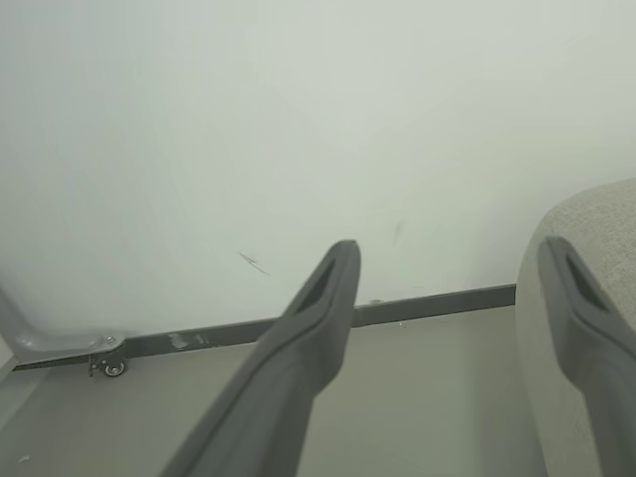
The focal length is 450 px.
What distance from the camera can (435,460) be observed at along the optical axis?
614 millimetres

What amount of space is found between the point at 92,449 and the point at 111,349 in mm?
198

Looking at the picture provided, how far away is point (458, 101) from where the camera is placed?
670 mm

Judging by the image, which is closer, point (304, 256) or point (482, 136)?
point (482, 136)

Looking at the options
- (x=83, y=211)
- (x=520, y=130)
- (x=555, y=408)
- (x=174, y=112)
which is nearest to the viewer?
(x=555, y=408)

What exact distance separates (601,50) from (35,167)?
908 mm

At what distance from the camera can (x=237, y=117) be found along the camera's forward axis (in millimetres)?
762

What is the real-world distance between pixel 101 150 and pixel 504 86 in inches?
25.37

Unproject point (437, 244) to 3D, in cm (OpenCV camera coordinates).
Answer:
(21.3, 1.0, 79.6)

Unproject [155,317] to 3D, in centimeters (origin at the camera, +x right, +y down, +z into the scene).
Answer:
(-31.3, 15.9, 99.6)

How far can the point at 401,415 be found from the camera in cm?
70.0

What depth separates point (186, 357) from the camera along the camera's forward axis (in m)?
0.99

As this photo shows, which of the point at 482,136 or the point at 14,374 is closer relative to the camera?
the point at 482,136

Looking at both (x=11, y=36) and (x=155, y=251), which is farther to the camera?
(x=155, y=251)

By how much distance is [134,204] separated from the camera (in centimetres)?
87.8

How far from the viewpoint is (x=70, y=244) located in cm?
94.6

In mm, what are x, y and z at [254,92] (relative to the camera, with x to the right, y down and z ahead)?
(-87, -216, 737)

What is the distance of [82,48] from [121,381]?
23.38 inches

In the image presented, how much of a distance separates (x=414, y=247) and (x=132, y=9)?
538 mm

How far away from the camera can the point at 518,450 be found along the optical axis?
1.908ft

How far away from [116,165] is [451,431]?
686mm

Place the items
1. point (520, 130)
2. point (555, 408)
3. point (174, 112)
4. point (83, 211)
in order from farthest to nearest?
point (83, 211)
point (174, 112)
point (520, 130)
point (555, 408)

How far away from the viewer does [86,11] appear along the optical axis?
0.74 m
